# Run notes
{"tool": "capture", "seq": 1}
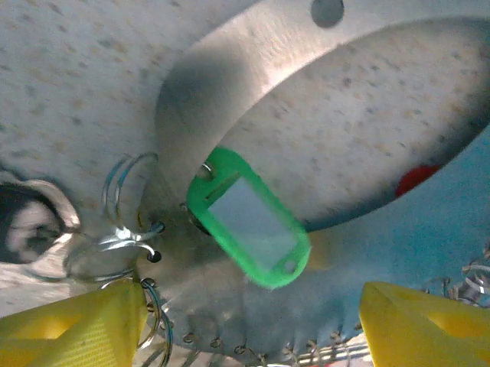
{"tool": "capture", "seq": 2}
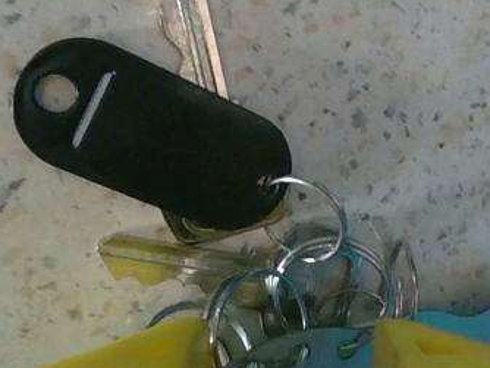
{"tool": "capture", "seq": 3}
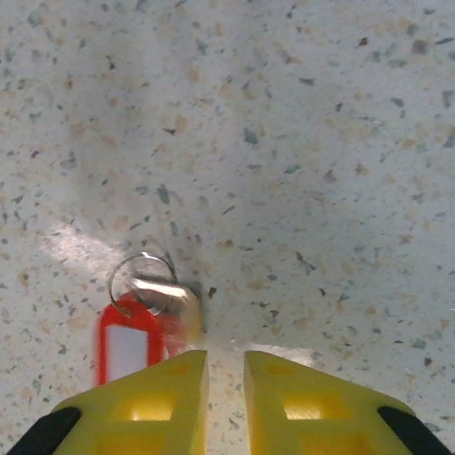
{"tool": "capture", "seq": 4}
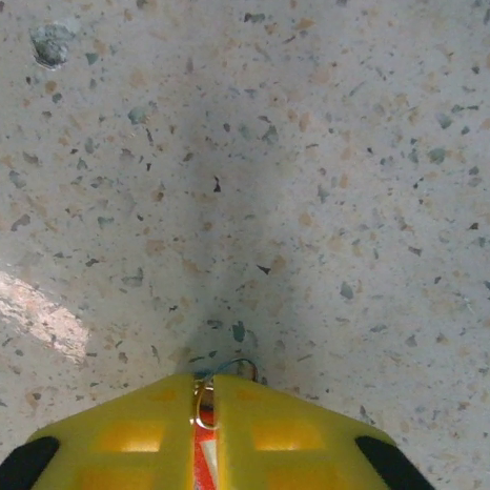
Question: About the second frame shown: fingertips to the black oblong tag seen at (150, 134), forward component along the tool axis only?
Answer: About 17 mm

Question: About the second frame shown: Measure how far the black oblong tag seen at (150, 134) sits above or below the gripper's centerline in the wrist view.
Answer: Up 30 mm

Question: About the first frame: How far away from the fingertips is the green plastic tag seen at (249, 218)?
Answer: About 27 mm

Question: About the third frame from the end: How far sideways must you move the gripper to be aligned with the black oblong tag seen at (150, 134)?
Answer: Left 23 mm

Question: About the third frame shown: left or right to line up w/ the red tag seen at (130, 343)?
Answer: Left

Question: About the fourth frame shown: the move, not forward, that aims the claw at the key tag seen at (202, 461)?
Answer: Left 0 mm, down 21 mm

